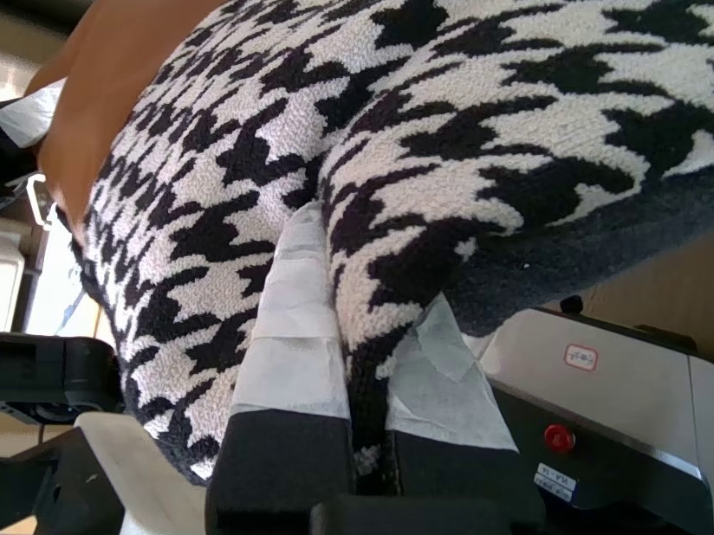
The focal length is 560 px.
The photo places the point at 5,8 at a depth of 60.1 centimeters.
A string stretched from the point at 372,33 to the cushion seen at 471,74 would measure 3.3 centimeters.
From the lens, the point at 309,193 is about 13.6 centimeters away.
Of the point at 57,84 and the cushion seen at 471,74, the shallower in depth is the cushion seen at 471,74.
In camera coordinates, the point at 337,93 has a depth of 13.1 centimeters.
The camera is separated from the point at 160,351 by 14.1 centimeters.
